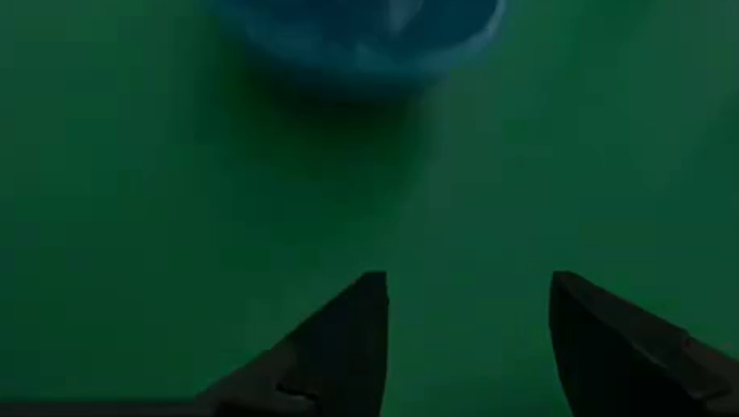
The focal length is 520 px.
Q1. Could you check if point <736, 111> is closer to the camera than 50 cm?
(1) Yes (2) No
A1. (1) Yes

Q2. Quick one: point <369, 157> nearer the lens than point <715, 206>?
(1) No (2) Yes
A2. (2) Yes

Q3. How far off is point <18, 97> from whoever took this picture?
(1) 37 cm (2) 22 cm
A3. (2) 22 cm

